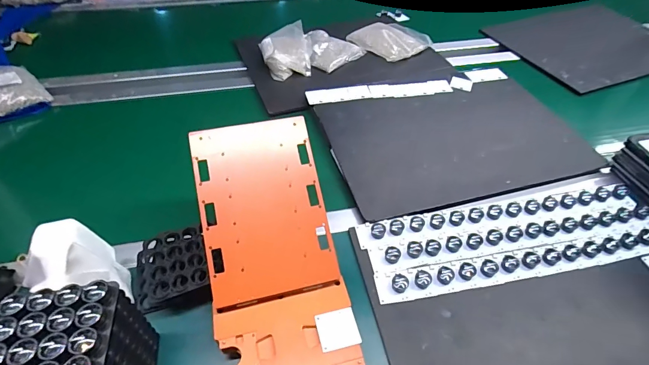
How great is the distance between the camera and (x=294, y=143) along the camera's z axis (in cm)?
50.5

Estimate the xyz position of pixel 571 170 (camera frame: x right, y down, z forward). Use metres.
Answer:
(0.440, -0.021, 0.643)

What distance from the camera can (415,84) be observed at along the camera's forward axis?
817mm

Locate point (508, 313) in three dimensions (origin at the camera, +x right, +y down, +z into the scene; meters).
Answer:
(0.245, 0.175, 0.481)

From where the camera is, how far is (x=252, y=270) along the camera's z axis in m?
0.457

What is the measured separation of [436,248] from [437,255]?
0.011 meters

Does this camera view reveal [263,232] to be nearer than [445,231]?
Yes

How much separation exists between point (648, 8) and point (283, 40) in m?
1.096

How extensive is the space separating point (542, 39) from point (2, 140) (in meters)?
1.343

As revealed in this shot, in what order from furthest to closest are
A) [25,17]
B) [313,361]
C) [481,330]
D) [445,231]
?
[25,17] → [445,231] → [481,330] → [313,361]

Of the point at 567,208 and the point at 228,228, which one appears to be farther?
the point at 567,208

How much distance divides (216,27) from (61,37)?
43.7cm

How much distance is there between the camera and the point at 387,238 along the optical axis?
21.87 inches

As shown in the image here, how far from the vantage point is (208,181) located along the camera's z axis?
1.560 feet

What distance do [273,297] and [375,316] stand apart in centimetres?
13.7

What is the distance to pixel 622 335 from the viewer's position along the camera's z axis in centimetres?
46.3

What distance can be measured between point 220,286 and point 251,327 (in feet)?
0.207

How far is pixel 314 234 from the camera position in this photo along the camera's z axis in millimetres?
477

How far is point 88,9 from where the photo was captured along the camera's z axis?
3.591ft

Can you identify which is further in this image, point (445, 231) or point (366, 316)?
point (445, 231)

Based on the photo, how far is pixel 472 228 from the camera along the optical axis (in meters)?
0.570

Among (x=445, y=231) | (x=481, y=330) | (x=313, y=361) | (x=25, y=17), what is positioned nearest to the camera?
(x=313, y=361)

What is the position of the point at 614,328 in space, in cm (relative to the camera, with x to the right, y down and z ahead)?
(37.5, 18.9, 46.7)
